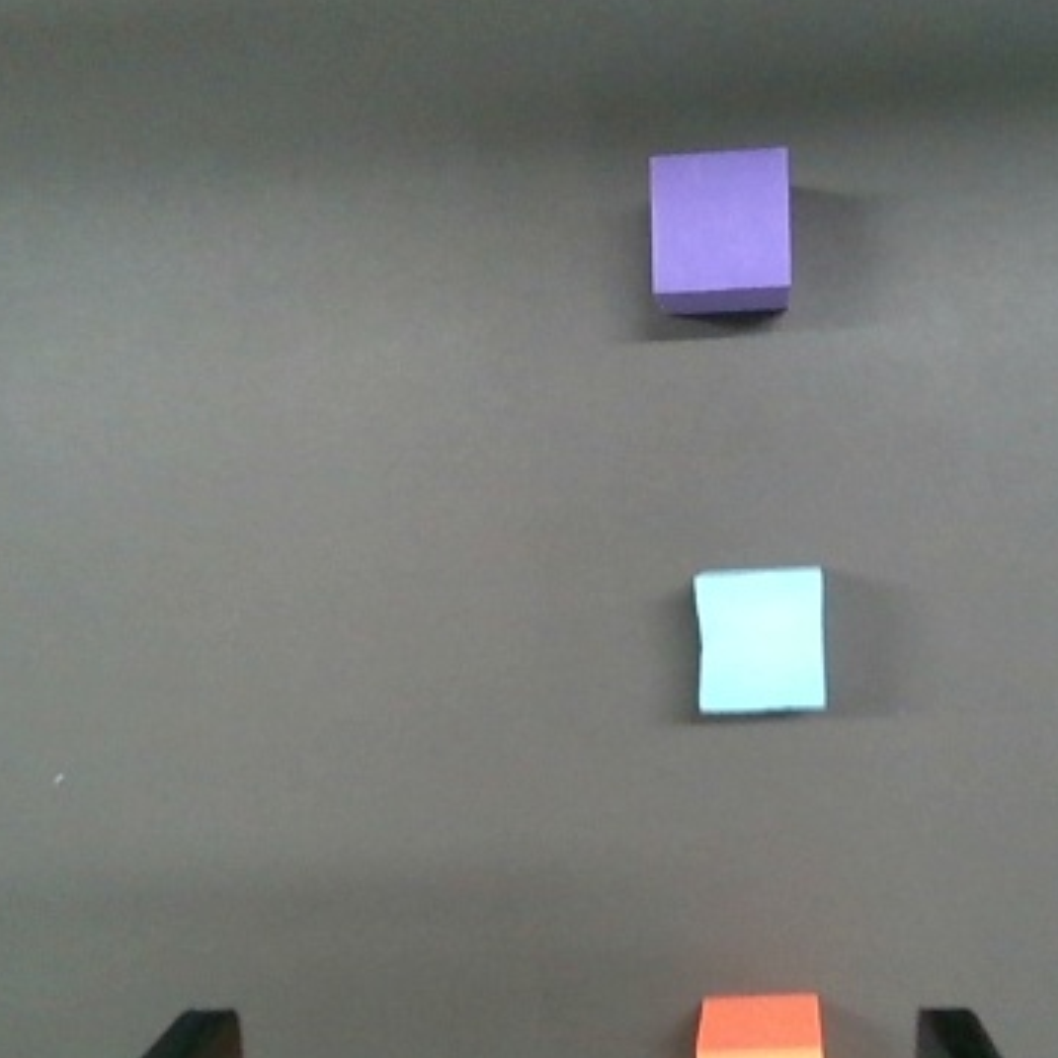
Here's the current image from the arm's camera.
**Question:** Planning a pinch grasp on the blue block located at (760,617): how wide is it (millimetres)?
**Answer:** Approx. 57 millimetres

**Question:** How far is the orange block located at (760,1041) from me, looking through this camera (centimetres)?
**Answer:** Approx. 56.2 centimetres

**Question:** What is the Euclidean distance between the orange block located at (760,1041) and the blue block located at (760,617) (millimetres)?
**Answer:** Approx. 209 millimetres

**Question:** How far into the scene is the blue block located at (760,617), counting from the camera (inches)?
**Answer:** Approx. 21.3 inches

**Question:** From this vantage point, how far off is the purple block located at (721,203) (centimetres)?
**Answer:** Approx. 50.7 centimetres

